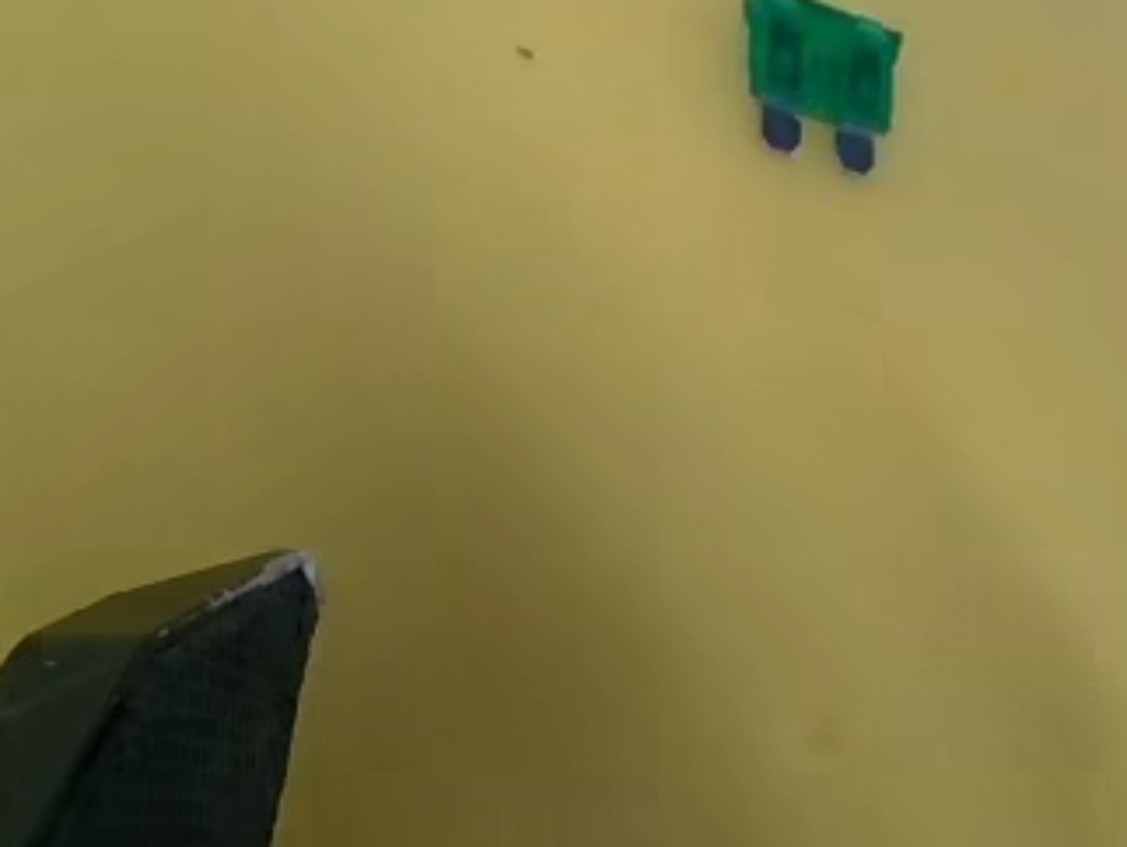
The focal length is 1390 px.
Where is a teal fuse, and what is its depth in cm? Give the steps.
Pixel: (824, 64)
Endpoints: (749, 60), (891, 100)
Size in the image = sqrt((891 - 749)^2 + (100 - 60)^2) = 148 px
Actual size ≈ 1.7 cm
Distance from the camera = focal length * actual size / size in the image = 1390 * 1.7 / 148 = 16.0 cm
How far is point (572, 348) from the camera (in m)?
0.135
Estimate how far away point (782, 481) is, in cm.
13.9
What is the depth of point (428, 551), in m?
0.120
